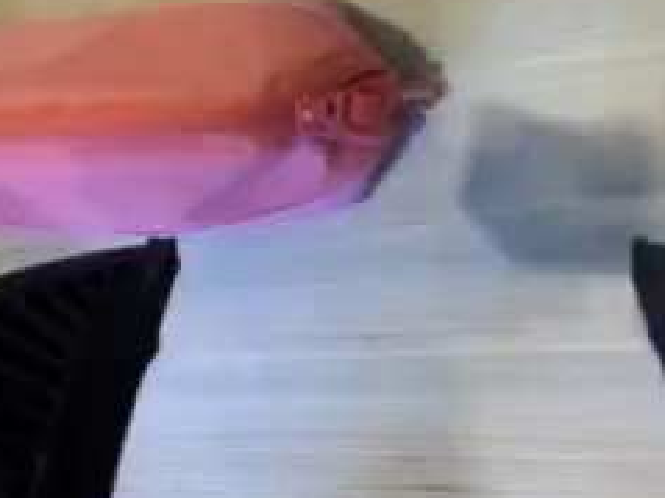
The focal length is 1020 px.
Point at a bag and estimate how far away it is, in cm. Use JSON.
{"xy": [168, 121], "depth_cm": 30.2}
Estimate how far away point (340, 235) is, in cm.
39.3
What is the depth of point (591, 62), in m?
0.35
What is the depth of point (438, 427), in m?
0.39
